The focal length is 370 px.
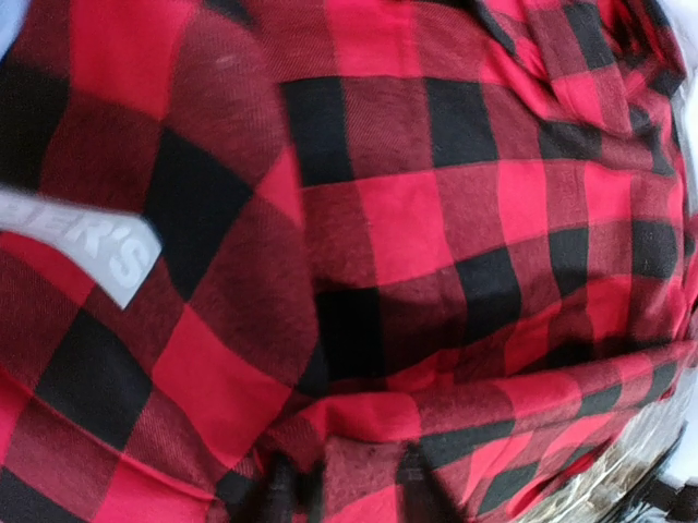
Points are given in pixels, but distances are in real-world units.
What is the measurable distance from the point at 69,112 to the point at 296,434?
0.121 meters

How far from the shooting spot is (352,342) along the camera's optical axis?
146mm

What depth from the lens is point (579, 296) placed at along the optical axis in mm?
205

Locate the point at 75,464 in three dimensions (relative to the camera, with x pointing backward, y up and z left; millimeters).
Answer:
(-89, -66, 87)

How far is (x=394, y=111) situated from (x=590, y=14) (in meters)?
0.118

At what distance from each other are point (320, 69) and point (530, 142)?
0.117 metres

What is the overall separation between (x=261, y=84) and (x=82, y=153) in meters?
0.061

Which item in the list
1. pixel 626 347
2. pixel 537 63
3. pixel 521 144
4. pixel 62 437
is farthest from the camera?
pixel 626 347

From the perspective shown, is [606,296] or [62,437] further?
[606,296]

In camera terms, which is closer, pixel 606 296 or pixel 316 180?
pixel 316 180

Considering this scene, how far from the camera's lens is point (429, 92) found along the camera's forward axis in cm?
14.3

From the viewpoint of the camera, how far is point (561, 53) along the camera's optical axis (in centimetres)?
13.3

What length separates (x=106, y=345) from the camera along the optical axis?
10.3 centimetres

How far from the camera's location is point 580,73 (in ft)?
0.433

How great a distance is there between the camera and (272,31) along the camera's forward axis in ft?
0.388

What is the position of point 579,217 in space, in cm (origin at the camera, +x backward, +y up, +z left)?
(-19.2, 2.7, -14.5)

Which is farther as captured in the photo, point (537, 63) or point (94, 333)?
point (537, 63)

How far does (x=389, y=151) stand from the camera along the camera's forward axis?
139 millimetres

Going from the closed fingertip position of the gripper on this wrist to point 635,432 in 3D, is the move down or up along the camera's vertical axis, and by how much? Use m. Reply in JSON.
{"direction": "down", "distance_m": 0.153}

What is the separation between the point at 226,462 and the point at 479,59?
0.199m

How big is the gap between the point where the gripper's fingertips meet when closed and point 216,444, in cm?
5.2

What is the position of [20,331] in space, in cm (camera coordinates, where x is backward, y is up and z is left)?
(-8.8, -2.2, 10.3)

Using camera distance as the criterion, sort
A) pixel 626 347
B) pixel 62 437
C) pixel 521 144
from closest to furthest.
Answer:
pixel 62 437 < pixel 521 144 < pixel 626 347

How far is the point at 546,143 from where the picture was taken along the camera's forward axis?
6.92 inches

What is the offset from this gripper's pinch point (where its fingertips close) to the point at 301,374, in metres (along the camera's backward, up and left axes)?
(-0.026, 0.018, 0.015)

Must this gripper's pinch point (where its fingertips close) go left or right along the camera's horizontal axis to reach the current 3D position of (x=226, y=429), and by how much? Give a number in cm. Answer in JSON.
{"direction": "left", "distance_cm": 4.1}

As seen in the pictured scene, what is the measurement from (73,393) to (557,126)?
0.239 metres
